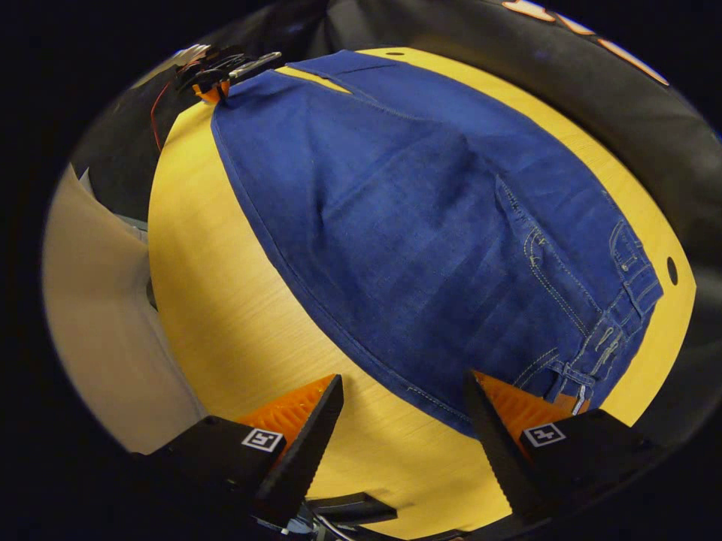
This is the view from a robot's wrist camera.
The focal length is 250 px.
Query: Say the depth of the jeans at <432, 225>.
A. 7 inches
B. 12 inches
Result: A
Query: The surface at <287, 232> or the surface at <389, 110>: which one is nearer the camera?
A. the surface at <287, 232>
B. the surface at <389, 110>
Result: A
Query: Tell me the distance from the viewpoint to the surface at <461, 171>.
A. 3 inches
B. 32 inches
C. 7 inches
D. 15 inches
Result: C
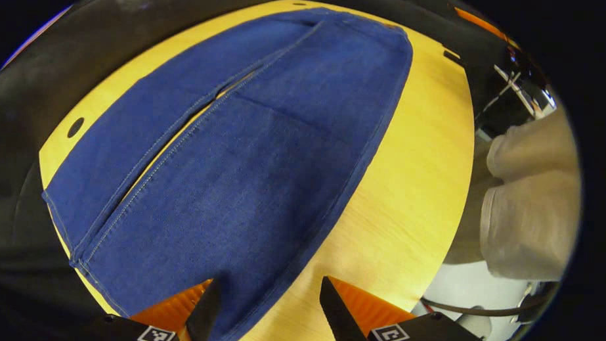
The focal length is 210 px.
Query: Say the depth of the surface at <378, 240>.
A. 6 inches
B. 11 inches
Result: A
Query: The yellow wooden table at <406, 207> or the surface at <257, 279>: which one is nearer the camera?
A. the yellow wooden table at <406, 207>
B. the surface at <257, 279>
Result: B
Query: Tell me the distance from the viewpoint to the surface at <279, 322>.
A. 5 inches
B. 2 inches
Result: A
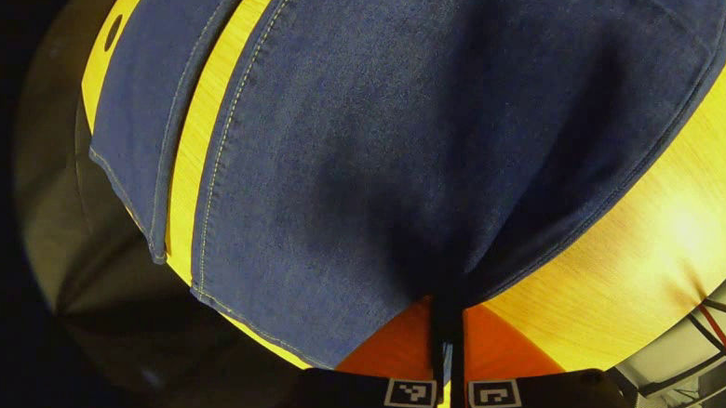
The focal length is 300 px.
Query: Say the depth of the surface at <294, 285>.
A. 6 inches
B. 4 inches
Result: A
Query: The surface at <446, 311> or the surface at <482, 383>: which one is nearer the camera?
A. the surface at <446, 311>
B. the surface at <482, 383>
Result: B
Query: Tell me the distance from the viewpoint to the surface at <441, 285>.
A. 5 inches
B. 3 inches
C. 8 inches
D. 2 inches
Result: A
